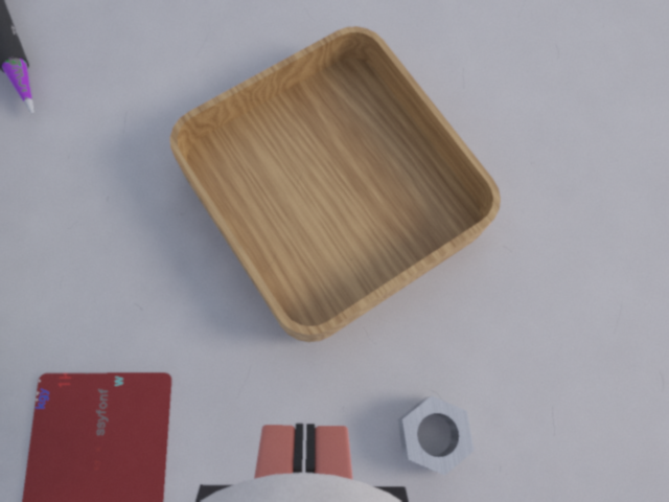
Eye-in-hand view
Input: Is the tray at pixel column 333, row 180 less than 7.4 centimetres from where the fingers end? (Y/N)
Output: N
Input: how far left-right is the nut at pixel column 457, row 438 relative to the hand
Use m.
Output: 0.058 metres to the right, roughly.
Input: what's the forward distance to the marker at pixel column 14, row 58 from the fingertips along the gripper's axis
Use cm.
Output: 13.9 centimetres more.
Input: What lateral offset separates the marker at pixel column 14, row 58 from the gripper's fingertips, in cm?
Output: Approximately 13.4 centimetres to the left.
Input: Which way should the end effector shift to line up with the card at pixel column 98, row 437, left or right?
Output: It's left for the card at pixel column 98, row 437.
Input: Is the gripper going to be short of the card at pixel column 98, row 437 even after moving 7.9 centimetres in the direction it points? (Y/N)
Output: N
